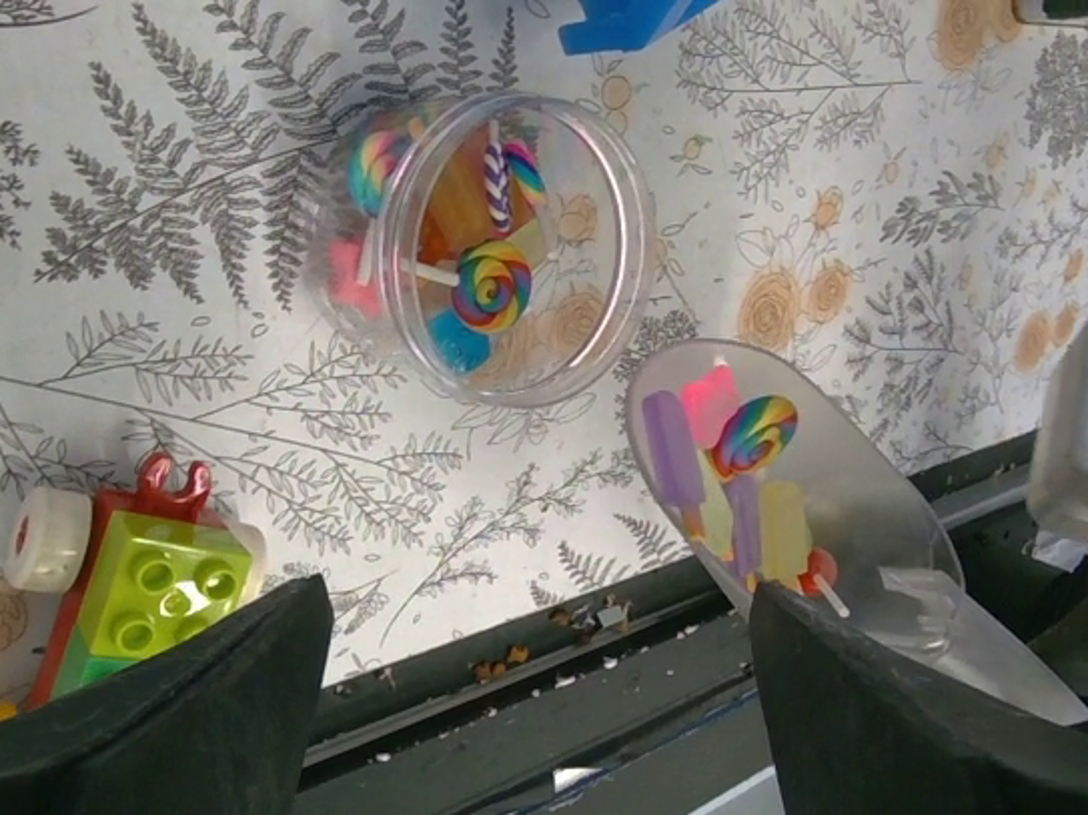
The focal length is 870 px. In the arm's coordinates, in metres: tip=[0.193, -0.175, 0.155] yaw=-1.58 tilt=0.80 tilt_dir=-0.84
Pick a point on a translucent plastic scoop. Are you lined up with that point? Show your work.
Translucent plastic scoop: pixel (830, 525)
Where the gripper would land if lowered straight down: (248, 410)
Gap right in the image ≈ 0.112 m
Gap up in the image ≈ -0.022 m
Image right, in the arm's axes = (cos(yaw), sin(yaw)) = (cos(-1.58), sin(-1.58)) = (-0.009, -1.000)
Image up, in the arm's axes = (-sin(yaw), cos(yaw)) = (1.000, -0.009)
Move = gap right * image right + gap up * image up = 0.112 * (-0.009, -1.000) + (-0.022) * (1.000, -0.009) = (-0.023, -0.112) m
Target = tip + move = (0.193, -0.175) + (-0.023, -0.112) = (0.170, -0.287) m
Length of the move = sqrt((-0.023)^2 + (-0.112)^2) = 0.114 m
Lined up (within 0.02 m)? 0.114 >= 0.02, so no
